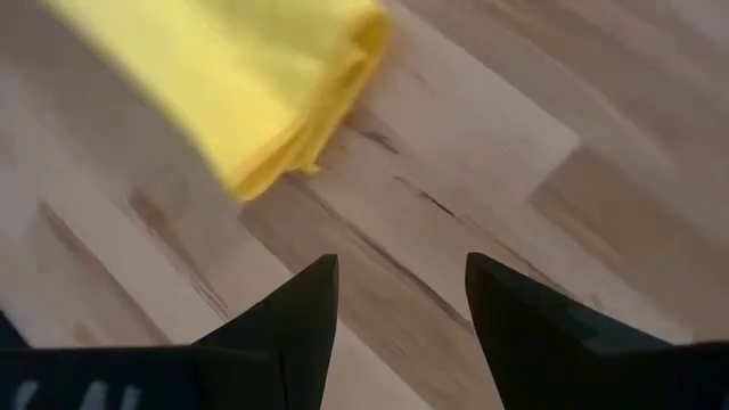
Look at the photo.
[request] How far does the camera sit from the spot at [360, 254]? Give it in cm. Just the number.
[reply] 17.8
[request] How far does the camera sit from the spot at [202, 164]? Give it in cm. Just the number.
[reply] 19.8
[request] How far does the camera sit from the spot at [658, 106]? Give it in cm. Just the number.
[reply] 13.9
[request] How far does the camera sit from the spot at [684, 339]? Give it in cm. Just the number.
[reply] 14.4
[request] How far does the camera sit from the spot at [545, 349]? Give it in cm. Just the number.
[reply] 6.7
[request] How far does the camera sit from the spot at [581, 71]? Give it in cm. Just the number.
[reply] 14.5
